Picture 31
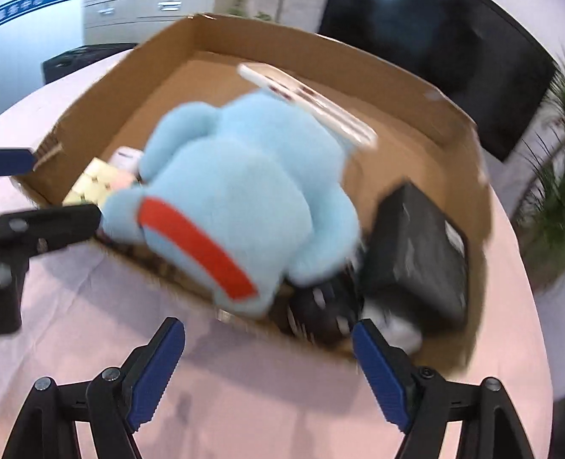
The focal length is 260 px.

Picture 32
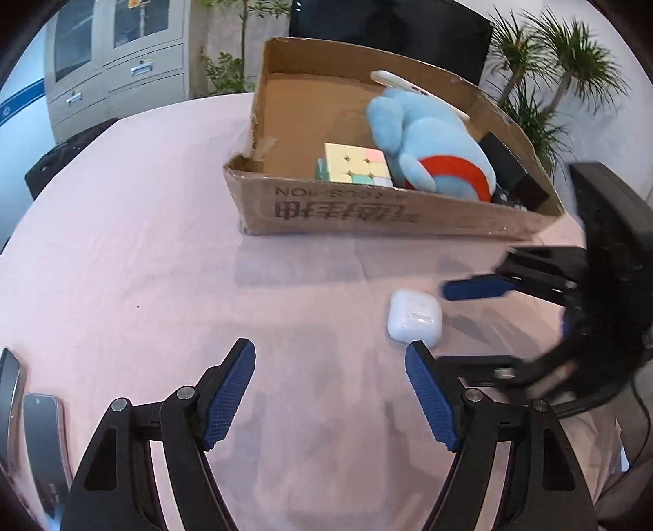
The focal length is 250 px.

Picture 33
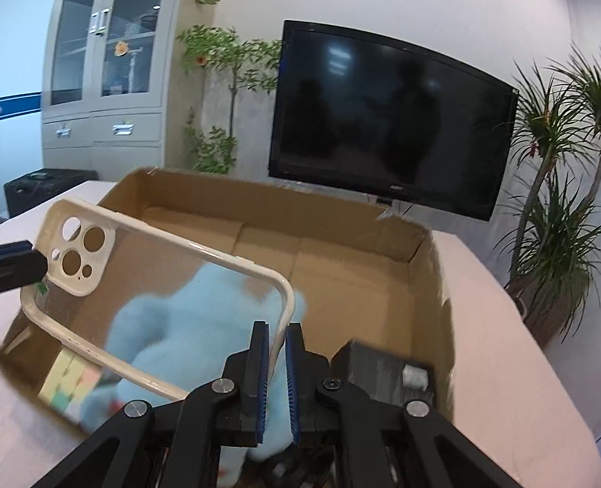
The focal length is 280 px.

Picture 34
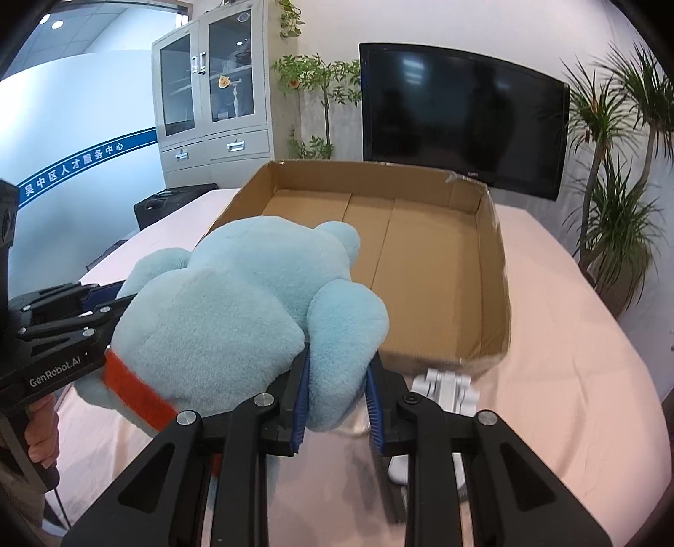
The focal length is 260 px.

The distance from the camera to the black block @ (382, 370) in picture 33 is 8.9 in.
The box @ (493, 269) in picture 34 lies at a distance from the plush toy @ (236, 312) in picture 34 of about 13.9 in.
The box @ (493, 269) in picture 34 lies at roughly 12.8 in from the camera.
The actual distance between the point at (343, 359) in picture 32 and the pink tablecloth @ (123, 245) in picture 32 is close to 9.9 in.
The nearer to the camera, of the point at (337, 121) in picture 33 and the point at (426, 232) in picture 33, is the point at (426, 232) in picture 33.
